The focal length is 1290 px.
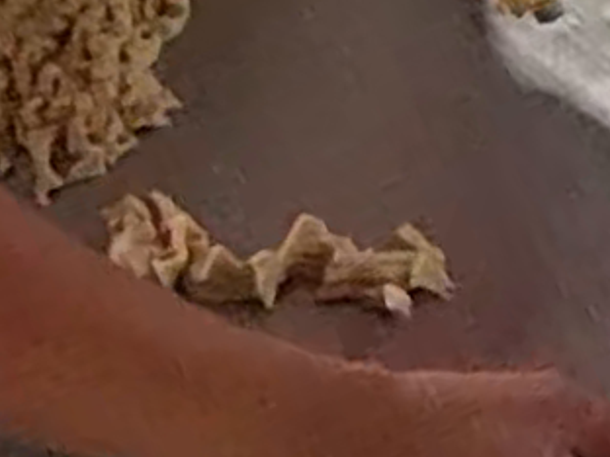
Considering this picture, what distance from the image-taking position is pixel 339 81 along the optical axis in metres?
0.72

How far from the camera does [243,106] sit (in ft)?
2.31

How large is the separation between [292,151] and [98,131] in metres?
0.19

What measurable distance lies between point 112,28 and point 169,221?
0.329 feet

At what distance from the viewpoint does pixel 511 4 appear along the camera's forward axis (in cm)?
55.9

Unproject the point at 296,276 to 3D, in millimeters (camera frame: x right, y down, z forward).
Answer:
(-3, 19, 504)

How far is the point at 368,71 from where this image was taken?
0.72 m

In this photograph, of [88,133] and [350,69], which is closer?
[88,133]

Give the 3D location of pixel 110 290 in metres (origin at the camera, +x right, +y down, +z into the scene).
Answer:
(-0.064, 0.020, 0.431)

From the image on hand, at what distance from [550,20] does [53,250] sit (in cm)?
25.0

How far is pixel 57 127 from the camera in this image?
21.19 inches

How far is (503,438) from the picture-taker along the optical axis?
0.42 metres

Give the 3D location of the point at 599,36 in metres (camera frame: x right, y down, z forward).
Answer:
(0.129, -0.084, 0.558)

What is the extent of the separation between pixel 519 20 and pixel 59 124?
0.20m

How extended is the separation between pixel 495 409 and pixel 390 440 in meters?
0.04

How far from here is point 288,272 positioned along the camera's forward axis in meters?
0.50

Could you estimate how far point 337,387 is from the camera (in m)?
0.43

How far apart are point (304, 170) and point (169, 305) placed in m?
0.28

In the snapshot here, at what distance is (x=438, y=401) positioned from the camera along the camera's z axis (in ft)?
1.42
